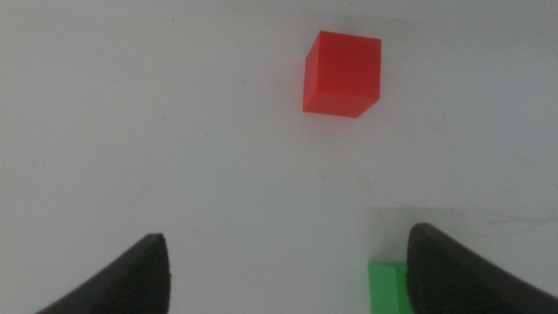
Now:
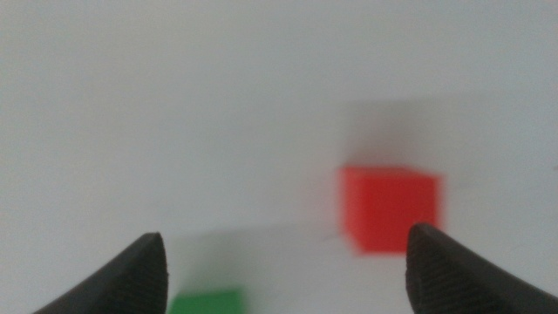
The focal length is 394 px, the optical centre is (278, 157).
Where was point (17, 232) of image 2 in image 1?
[273, 182]
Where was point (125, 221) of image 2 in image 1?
[354, 185]
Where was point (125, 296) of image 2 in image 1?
on the gripper
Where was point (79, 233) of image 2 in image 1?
[320, 189]
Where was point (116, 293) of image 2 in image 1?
on the gripper
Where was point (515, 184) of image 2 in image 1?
out of view
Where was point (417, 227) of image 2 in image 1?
on the gripper
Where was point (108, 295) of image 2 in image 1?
on the gripper
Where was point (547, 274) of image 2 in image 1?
out of view
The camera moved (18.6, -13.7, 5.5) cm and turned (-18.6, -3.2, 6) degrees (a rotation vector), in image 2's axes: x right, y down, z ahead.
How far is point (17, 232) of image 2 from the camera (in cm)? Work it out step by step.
Same point in image 1: (273, 182)
Lens distortion: small
Without the rotation = (273, 182) rotated by (18.6, 3.2, -6) degrees = (291, 51)
Shift in x = 291 - 17 = 274 px
Pixels from centre = 291 - 278 = 13 px
Depth = (focal length · move right - pixels from centre · move ahead) / shift = (394 · 18.6 - 13 · 5.5) / 274 = (7328.4 - 71.5) / 274 = 7256.9 / 274 = 26.5 cm
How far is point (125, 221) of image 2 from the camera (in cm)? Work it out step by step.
Same point in image 1: (354, 185)
Lens distortion: small
Without the rotation = (354, 185) rotated by (18.6, 3.2, -6) degrees = (376, 45)
Shift in x = 376 - 125 = 251 px
Pixels from centre = 376 - 278 = 98 px
Depth = (focal length · move right - pixels from centre · move ahead) / shift = (394 · 18.6 - 98 · 5.5) / 251 = (7328.4 - 539) / 251 = 6789.4 / 251 = 27.0 cm
